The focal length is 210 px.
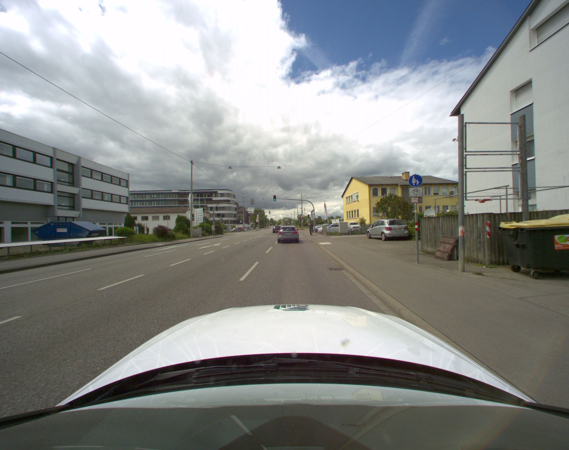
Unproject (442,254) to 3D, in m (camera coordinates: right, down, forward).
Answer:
(5.58, 1.12, 7.73)

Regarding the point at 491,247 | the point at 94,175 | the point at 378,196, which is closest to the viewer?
the point at 491,247

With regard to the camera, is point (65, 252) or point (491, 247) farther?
point (65, 252)

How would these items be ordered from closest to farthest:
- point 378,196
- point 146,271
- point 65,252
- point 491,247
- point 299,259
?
point 491,247 < point 146,271 < point 299,259 < point 65,252 < point 378,196

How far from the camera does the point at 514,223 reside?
5743 mm

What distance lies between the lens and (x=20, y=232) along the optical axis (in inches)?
1178

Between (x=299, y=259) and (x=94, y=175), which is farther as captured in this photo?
(x=94, y=175)

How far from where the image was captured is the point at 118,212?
138 ft

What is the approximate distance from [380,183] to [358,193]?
4.76m

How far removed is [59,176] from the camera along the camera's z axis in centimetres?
3386

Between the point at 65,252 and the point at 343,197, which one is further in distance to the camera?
the point at 343,197

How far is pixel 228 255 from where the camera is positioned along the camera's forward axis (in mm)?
11372

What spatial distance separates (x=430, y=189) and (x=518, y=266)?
3742 centimetres

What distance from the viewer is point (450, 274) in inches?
224

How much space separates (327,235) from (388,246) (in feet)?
50.6

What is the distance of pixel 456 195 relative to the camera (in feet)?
27.2

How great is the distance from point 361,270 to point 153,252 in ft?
45.6

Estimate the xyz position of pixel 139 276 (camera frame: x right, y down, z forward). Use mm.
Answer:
(-4738, 1648, 6757)

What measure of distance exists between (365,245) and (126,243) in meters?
20.4

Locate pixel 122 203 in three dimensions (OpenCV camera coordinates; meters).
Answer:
(-35.02, -4.14, 44.98)

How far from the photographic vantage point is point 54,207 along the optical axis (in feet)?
98.8

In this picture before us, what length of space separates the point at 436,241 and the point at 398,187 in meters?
31.0

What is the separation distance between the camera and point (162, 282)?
5.94 m
